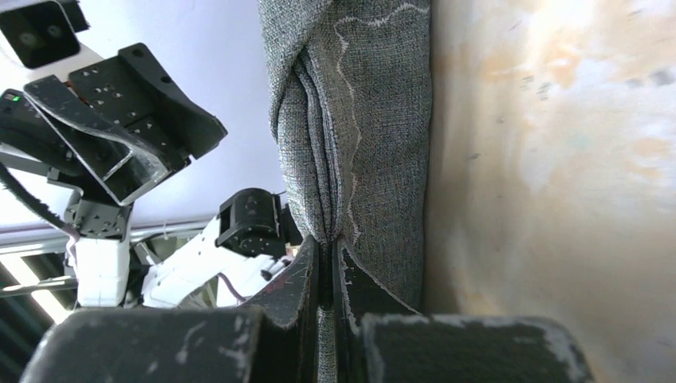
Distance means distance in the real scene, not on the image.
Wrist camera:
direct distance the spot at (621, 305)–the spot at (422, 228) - 11.0 cm.
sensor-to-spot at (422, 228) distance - 18.3 cm.
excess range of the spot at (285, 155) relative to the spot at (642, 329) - 6.3 cm.
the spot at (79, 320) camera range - 3.3 cm.
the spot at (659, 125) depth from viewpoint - 6.3 cm.
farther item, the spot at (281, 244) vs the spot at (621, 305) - The spot at (281, 244).
